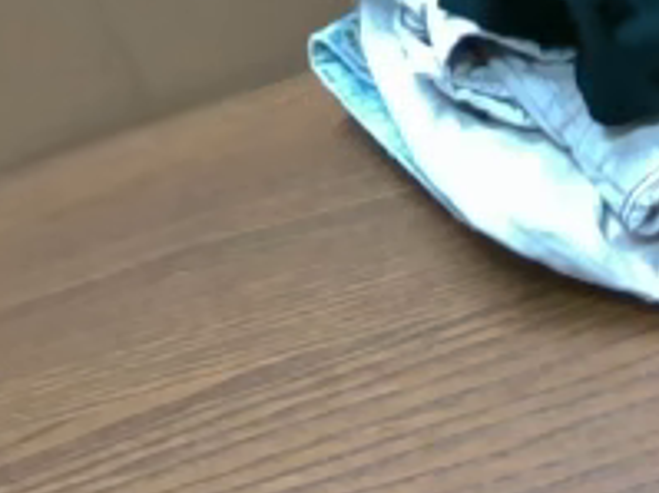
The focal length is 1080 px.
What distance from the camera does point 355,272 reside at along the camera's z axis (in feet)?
1.481

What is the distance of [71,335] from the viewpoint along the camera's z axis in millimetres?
479

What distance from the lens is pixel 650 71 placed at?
0.341 metres

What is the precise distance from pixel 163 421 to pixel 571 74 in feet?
0.640

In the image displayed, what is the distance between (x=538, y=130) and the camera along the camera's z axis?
1.290ft

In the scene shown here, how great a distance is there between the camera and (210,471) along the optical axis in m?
0.382

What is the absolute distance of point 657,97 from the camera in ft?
1.127

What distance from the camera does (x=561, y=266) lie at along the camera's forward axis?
370 mm

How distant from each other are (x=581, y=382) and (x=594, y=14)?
0.388 feet

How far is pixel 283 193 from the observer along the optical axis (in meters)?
0.524

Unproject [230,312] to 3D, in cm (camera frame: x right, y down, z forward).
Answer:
(-4.3, 2.7, 45.7)

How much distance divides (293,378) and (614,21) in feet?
0.563

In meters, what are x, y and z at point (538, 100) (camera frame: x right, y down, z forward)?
(0.072, -0.052, 0.385)

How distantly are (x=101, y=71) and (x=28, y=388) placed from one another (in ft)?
0.778

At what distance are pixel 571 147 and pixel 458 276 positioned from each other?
0.075 m

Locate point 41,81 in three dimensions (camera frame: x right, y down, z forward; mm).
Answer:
(-173, -99, 625)

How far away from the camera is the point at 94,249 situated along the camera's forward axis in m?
0.536

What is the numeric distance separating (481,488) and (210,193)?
25.2cm
